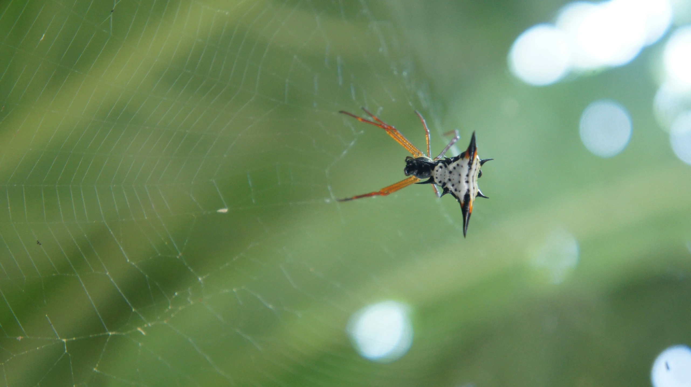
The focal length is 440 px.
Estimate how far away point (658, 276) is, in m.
0.07
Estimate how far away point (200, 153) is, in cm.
4.5
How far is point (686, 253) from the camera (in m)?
0.07
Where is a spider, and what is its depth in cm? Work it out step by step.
Position in the image: (435, 168)
Endpoints: (339, 112), (486, 196)
Apparent size = sqrt((486 - 339)^2 + (196 - 112)^2) = 169 px
Real size ≈ 1.7 cm
Depth = focal length * real size / apparent size = 440 * 1.7 / 169 = 4.4 cm
